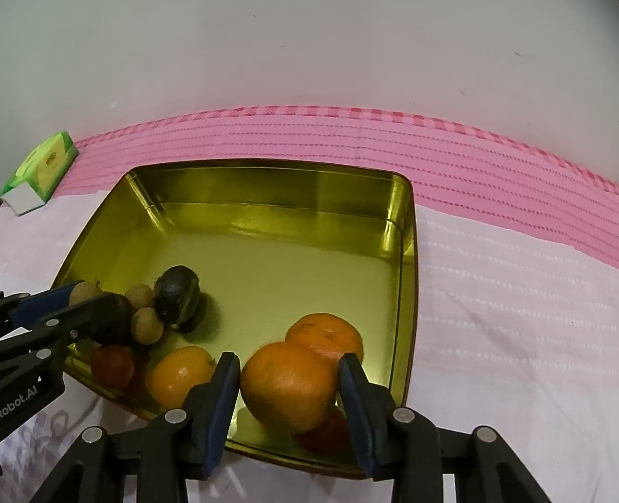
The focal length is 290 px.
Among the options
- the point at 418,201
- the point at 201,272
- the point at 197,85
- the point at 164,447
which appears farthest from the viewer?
the point at 197,85

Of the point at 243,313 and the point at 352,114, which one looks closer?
the point at 243,313

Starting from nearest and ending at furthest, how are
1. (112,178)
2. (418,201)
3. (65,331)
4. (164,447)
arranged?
1. (164,447)
2. (65,331)
3. (418,201)
4. (112,178)

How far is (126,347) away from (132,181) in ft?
0.48

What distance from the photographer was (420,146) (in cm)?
27.8

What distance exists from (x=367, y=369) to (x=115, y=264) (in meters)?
0.22

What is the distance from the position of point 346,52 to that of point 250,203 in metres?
0.21

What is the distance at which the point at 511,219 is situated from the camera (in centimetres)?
21.9

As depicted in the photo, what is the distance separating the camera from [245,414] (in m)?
0.14

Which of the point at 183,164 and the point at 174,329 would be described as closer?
the point at 174,329

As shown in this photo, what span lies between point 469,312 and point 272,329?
13.1 centimetres

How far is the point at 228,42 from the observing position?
0.28m

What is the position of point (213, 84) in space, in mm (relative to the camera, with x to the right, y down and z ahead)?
(-122, -228, 328)

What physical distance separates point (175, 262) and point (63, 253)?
0.17 m

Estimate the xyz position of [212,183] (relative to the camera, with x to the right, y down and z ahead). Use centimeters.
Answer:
(-7.9, -5.8, 22.6)

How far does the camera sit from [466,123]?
0.982 feet

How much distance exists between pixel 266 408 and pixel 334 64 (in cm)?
34.1

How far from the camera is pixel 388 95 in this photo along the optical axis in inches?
11.98

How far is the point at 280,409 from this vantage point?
92 mm

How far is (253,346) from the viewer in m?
0.17

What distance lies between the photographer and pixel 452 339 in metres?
0.16

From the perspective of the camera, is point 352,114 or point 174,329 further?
point 352,114

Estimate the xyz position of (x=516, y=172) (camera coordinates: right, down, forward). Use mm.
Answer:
(227, -94, 253)
